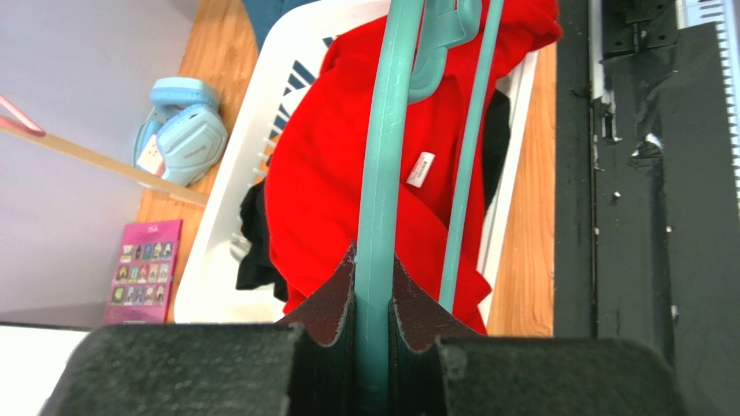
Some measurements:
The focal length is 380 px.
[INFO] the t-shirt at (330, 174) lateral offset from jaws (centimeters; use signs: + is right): -3
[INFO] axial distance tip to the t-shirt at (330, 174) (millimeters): 129
